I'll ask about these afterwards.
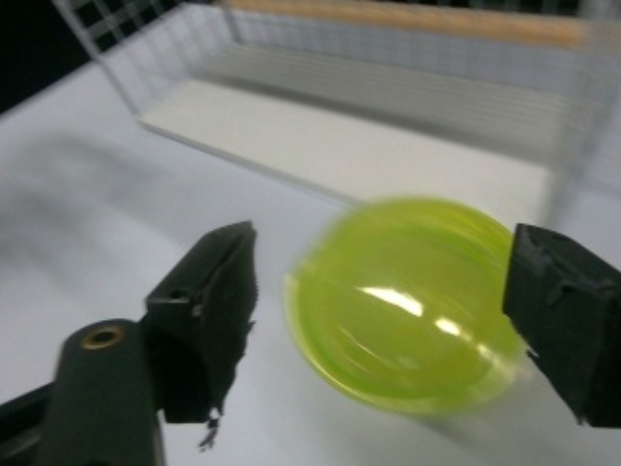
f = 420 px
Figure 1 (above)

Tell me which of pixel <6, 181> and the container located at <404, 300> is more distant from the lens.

It's pixel <6, 181>.

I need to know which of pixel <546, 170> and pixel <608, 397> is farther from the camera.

That's pixel <546, 170>.

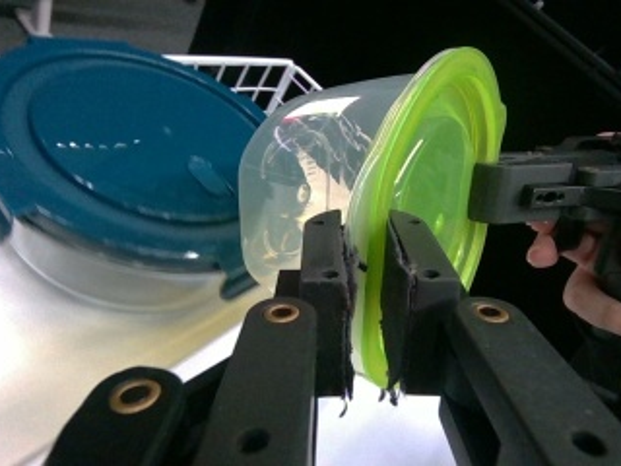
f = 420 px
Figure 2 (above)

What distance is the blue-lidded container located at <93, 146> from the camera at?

I'd say 17.8 centimetres.

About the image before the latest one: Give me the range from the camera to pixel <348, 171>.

It's about 30.7 centimetres away.

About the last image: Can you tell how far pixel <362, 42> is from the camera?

The depth is 122.8 centimetres.

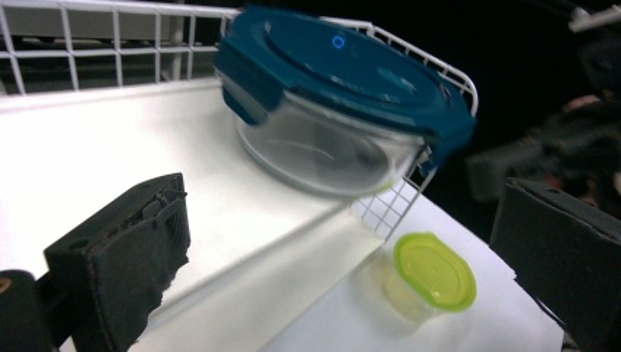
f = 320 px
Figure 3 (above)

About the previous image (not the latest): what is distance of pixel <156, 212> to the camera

Close to 17.1 centimetres.

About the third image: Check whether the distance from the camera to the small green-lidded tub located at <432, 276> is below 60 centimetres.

yes

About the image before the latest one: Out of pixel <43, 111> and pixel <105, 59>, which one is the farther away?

It would be pixel <105, 59>.

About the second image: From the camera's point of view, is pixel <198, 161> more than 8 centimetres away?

yes

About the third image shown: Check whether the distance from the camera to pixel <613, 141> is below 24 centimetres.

yes

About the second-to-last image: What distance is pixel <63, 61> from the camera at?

20.2 centimetres.

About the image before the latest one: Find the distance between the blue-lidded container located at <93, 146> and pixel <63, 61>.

Somewhere around 5.8 centimetres.

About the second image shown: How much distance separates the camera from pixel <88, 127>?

About 18.4 centimetres from the camera.

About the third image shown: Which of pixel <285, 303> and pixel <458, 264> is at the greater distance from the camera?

Pixel <458, 264>.

